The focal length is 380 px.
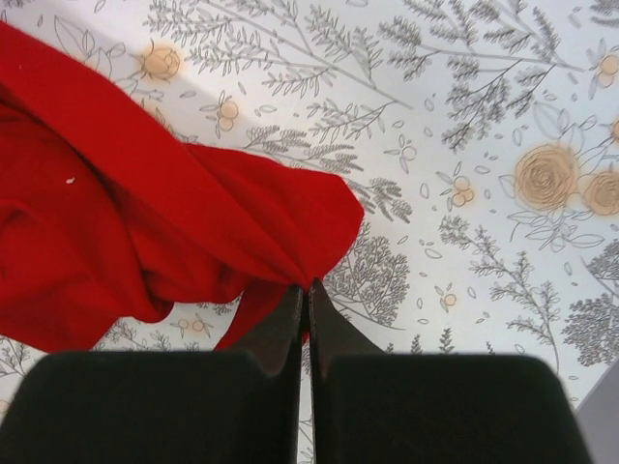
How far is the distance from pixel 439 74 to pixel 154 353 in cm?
22.5

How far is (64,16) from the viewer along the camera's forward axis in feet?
0.665

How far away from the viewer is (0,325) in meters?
0.182

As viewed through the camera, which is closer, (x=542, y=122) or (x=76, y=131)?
(x=76, y=131)

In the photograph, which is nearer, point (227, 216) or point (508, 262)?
point (227, 216)

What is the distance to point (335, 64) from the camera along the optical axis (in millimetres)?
211

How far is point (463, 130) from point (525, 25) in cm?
6.6

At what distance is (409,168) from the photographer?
222 mm

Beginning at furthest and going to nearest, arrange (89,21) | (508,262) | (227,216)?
(508,262), (89,21), (227,216)

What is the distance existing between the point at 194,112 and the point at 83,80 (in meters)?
0.058

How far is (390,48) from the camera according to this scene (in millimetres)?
211

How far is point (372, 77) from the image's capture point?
0.700 ft

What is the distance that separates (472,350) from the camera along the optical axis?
0.242m

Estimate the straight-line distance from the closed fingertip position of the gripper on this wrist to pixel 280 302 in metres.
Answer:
0.034

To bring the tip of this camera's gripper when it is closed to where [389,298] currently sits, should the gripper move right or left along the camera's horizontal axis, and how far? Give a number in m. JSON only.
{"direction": "right", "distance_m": 0.050}

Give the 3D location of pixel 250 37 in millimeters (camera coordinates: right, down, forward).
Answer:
(-33, -110, 208)

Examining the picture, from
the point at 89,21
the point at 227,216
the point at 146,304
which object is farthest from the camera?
the point at 89,21

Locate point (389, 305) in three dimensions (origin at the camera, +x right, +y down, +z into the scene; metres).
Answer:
(0.049, 0.043, 0.236)

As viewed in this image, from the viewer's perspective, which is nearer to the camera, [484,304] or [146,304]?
[146,304]

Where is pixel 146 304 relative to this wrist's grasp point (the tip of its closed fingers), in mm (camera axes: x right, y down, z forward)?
(-74, 13, 26)

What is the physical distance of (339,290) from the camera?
0.764 ft

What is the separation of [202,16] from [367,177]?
0.126m

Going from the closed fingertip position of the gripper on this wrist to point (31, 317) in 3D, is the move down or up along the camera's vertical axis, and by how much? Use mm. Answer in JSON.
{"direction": "down", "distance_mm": 21}

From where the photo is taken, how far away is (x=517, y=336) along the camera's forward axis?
24.2 cm

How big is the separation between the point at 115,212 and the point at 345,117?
0.130m

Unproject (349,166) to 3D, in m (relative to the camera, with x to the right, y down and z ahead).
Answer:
(0.023, -0.040, 0.221)

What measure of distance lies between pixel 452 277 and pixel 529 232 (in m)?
0.055
